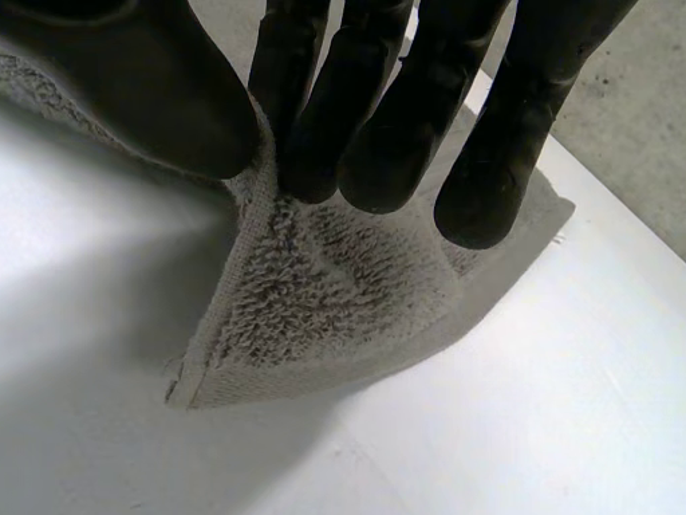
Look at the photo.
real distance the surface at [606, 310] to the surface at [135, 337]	31.8cm.
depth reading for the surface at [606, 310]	36.4cm.
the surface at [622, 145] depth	59.5cm.
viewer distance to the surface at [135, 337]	15.0cm.
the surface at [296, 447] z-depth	16.1cm.
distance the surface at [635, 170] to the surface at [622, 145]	3.1cm.
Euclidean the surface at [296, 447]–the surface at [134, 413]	5.0cm.
